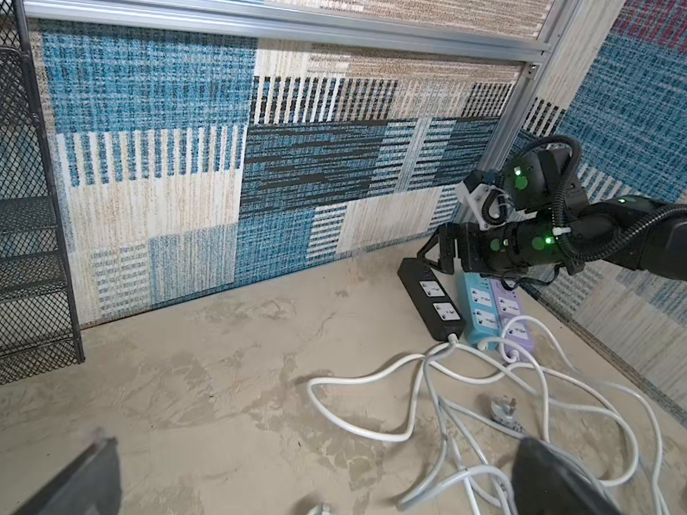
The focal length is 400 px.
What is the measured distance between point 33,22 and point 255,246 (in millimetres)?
375

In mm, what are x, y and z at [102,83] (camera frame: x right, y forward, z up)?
(-232, 358, 157)

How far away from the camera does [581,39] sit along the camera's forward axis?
26.96 inches

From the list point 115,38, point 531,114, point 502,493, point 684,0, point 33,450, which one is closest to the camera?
point 115,38

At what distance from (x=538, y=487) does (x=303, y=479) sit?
0.407 m

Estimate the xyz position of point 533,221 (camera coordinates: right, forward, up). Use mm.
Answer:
(230, 502, 44)

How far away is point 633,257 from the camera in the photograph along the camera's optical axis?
0.425 meters

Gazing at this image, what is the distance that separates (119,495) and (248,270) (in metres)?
0.553

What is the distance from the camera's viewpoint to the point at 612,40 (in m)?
0.650

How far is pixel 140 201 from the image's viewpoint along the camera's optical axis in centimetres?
45.7

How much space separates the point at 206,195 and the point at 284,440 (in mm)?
298

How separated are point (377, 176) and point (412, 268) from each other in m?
0.167

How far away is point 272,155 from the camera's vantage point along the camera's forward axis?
536 mm

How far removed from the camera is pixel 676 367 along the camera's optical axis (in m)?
0.697

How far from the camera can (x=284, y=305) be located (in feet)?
2.044

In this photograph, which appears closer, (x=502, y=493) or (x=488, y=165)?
(x=502, y=493)

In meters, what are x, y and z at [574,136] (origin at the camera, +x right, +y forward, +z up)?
(0.409, 0.729, 0.207)

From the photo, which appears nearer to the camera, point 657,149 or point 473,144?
point 657,149

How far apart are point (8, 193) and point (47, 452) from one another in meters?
0.247

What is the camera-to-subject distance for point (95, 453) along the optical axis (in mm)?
84

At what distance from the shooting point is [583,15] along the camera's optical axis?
672mm

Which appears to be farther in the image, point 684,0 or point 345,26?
point 684,0

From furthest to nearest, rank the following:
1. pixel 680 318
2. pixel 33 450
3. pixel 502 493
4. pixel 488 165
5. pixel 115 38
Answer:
pixel 488 165
pixel 680 318
pixel 502 493
pixel 33 450
pixel 115 38
